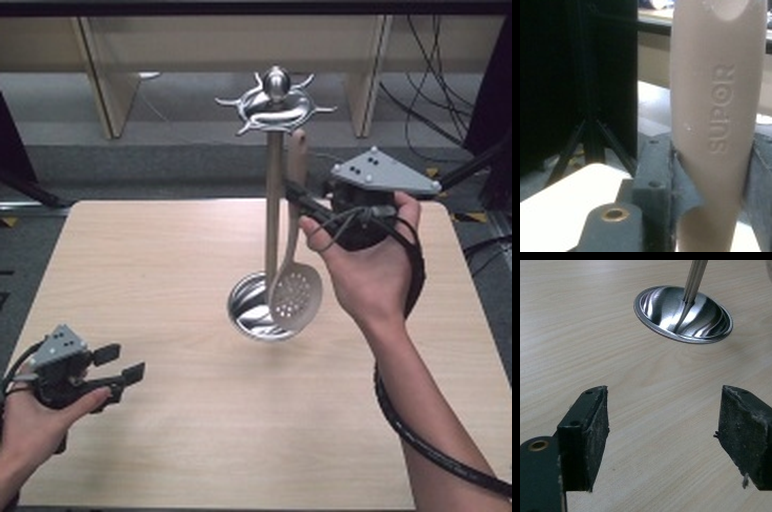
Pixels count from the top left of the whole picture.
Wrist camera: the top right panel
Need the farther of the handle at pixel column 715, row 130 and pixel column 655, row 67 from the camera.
pixel column 655, row 67
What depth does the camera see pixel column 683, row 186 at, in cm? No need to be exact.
9cm or so.
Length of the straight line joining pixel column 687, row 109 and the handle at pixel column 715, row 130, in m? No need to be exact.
Approximately 0.01m.
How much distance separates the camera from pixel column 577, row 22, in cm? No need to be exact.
It's about 135cm away.
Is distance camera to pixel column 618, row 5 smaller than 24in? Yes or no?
no
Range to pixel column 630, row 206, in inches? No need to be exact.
I'd estimate 3in.
